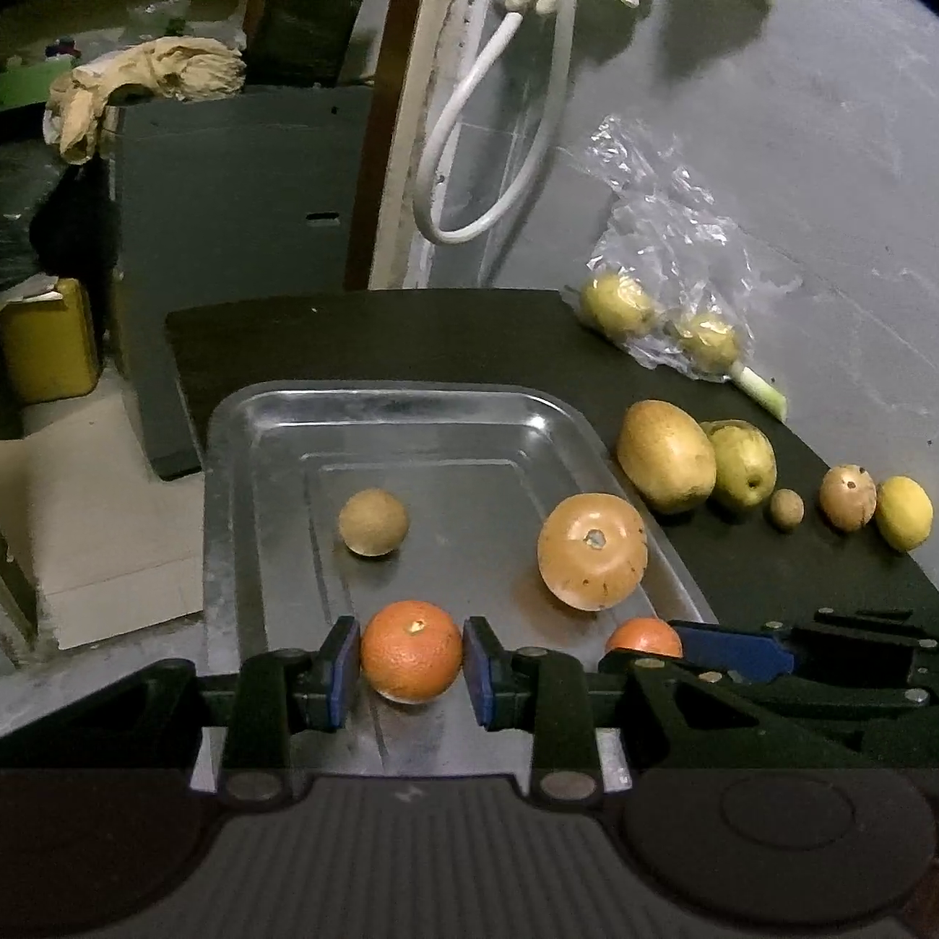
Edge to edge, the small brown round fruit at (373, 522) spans 27mm.
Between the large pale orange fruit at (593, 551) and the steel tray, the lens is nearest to the large pale orange fruit.
